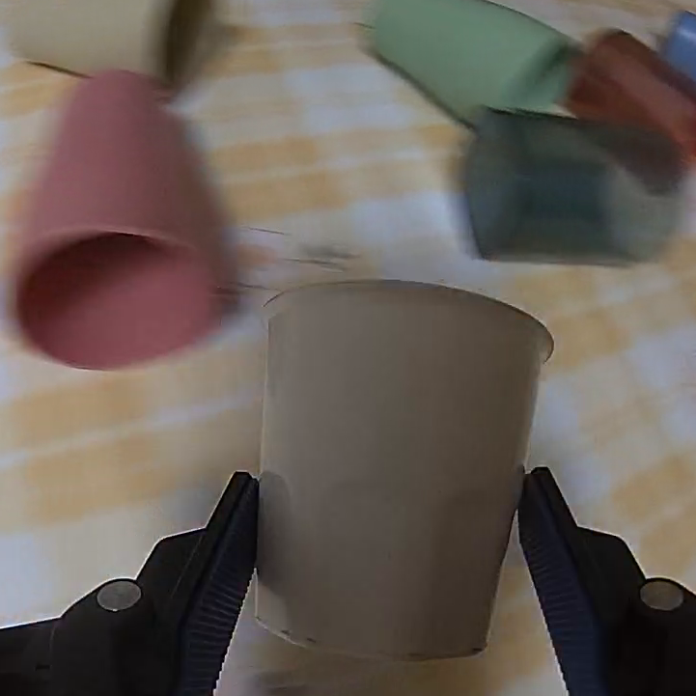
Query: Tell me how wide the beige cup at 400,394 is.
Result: 5.0cm
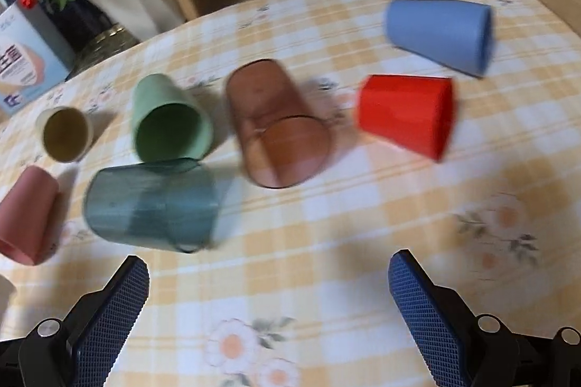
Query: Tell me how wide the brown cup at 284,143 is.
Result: 5.5cm
